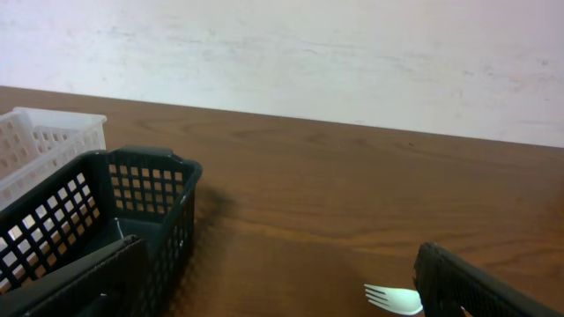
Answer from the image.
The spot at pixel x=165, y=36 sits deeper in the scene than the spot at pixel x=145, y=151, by 0.255 metres.
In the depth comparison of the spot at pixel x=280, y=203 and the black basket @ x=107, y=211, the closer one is the black basket @ x=107, y=211.
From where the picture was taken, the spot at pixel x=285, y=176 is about 0.433 metres away.
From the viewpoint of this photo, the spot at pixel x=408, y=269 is 0.299 metres away.
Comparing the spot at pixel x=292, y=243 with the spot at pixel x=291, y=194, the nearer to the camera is the spot at pixel x=292, y=243.
